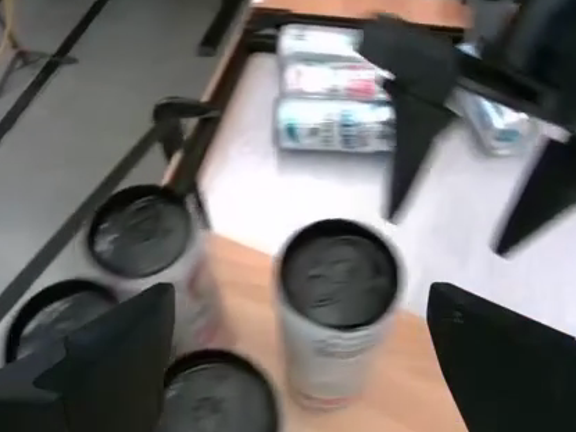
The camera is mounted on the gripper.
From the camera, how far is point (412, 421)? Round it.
30cm
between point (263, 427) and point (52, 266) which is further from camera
point (52, 266)
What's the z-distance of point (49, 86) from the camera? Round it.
187cm
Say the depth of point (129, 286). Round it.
20cm
